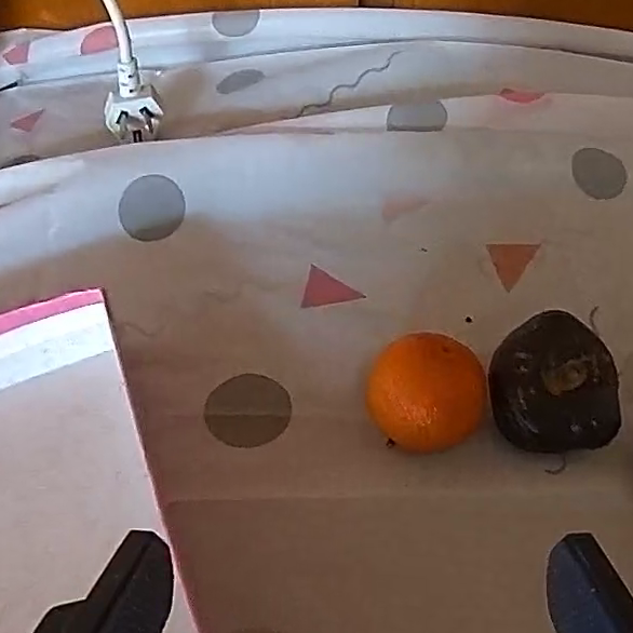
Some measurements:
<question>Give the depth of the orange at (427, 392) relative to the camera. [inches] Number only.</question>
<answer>8.0</answer>
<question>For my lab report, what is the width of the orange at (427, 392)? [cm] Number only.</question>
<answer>3.9</answer>
